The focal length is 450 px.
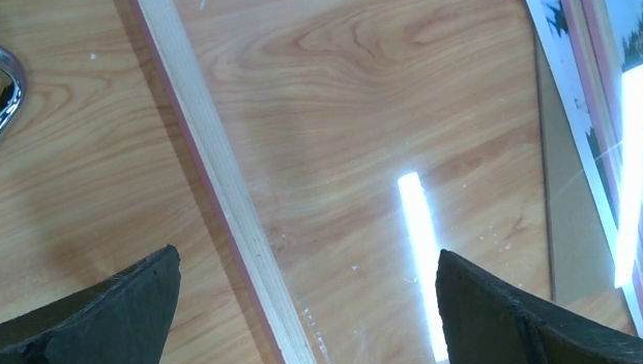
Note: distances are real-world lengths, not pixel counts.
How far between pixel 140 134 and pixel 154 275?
0.411 feet

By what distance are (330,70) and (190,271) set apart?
14.4 centimetres

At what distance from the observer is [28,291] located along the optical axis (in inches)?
7.88

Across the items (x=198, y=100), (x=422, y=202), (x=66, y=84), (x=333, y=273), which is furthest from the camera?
(x=422, y=202)

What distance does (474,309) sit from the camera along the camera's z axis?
0.374 ft

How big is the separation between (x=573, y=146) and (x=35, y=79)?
0.38 meters

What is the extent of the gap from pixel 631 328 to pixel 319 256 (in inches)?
12.57

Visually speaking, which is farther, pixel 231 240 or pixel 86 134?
pixel 231 240

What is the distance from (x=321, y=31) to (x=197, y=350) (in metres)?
0.20

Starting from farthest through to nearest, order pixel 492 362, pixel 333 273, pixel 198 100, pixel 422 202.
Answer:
1. pixel 422 202
2. pixel 333 273
3. pixel 198 100
4. pixel 492 362

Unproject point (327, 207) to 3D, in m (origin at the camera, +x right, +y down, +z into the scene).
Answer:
(0.004, 0.016, 0.271)

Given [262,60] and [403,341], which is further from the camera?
[403,341]

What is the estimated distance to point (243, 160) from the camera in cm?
25.0

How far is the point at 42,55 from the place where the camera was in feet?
0.69

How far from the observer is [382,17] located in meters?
0.30

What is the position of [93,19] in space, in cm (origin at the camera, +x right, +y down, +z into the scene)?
(-11.2, -8.0, 22.0)

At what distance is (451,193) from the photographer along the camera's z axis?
12.38 inches

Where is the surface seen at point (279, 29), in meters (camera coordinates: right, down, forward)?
(-0.025, -0.088, 0.264)

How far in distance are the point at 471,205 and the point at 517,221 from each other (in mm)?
48

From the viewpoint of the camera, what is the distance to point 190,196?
0.24 meters

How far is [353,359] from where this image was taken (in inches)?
10.76

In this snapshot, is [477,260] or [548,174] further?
[548,174]

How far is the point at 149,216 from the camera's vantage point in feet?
0.74
